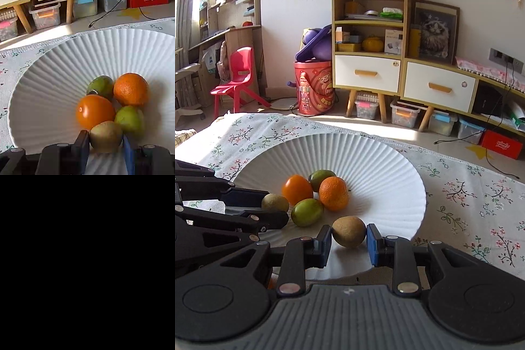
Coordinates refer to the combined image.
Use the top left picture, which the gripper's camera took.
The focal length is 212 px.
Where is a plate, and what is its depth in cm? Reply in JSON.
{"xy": [44, 92], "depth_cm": 20.6}
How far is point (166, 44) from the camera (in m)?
0.24
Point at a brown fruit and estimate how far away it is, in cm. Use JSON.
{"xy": [105, 137], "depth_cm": 14.5}
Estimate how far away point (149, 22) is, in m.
0.38
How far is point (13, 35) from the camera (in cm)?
104.6
